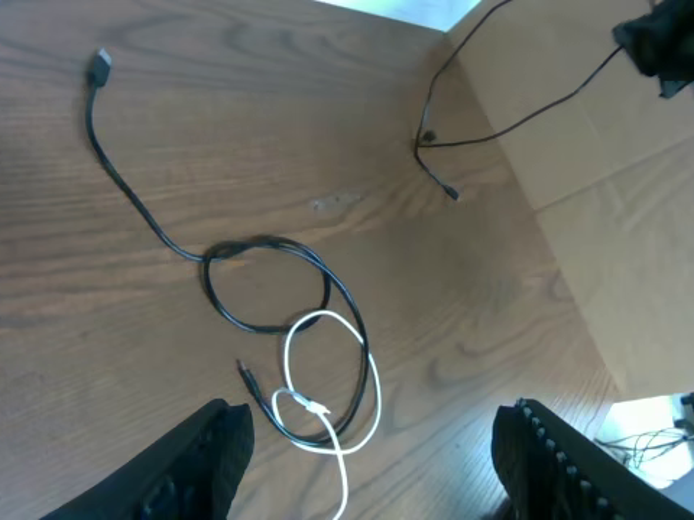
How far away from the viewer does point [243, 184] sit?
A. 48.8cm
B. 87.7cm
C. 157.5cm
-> A. 48.8cm
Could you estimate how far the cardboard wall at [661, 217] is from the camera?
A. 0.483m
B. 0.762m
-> B. 0.762m
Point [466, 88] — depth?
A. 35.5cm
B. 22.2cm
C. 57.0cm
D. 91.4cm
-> D. 91.4cm
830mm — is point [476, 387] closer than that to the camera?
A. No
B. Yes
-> B. Yes
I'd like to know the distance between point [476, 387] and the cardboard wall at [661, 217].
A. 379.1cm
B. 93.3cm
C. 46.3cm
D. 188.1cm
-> C. 46.3cm
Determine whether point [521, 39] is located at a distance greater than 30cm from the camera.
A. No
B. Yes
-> B. Yes
